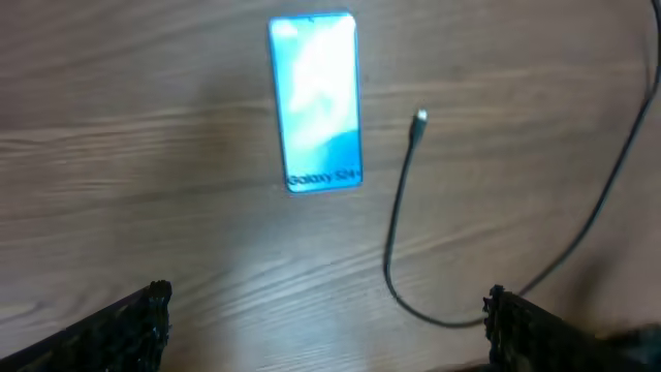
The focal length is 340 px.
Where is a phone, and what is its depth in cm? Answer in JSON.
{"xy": [313, 39], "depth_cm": 28.9}
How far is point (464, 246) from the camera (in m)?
0.383
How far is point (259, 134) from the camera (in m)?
0.312
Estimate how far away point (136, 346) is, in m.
0.082
